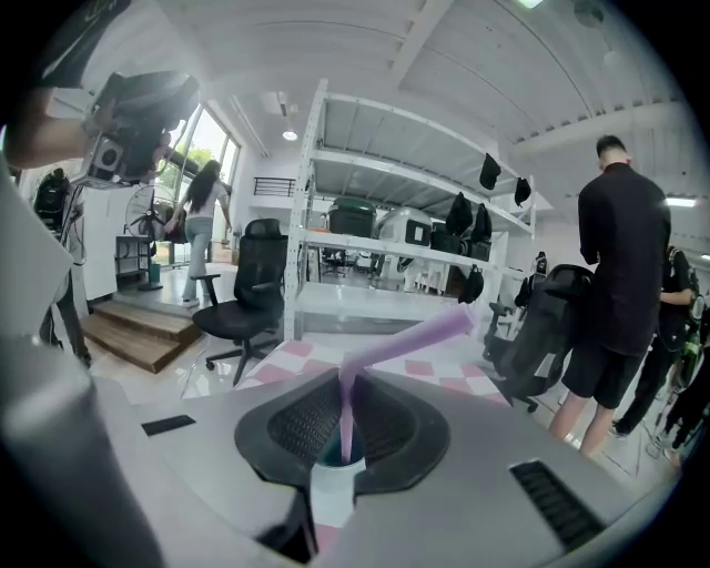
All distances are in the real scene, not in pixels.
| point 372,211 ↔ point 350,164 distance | 12 inches |
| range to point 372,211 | 38 inches |
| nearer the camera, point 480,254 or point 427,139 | point 427,139 |
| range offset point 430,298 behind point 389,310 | 19 inches |
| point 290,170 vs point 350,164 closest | point 350,164 |
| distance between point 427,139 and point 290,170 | 254 inches |
